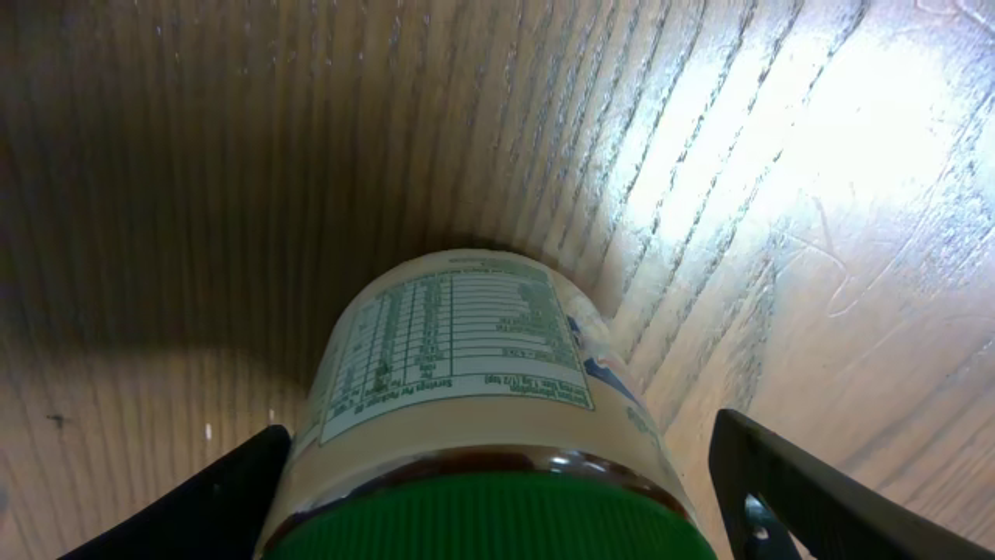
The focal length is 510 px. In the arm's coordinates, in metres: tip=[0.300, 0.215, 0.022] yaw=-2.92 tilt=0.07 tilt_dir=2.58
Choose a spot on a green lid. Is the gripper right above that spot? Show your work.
Green lid: pixel (499, 514)
Where the gripper would land: (486, 350)
Offset right in the image ≈ 0.000 m
Offset up in the image ≈ 0.027 m, after correcting for the viewing angle (in raw pixels, the point is below the landing spot)
Image right, in the arm's axes = (cos(yaw), sin(yaw)) = (cos(-2.92), sin(-2.92)) = (-0.976, -0.220)
Image up, in the arm's axes = (-sin(yaw), cos(yaw)) = (0.220, -0.976)
Move = offset right × image right + offset up × image up = 0.000 × (-0.976, -0.220) + 0.027 × (0.220, -0.976) = (0.006, -0.026) m
Target = tip + move = (0.300, 0.215) + (0.006, -0.026) = (0.306, 0.189) m
Distance to move = √(0.006² + (-0.026)²) = 0.027 m
Lined up (within 0.02 m)? 0.027 ≥ 0.02, so no
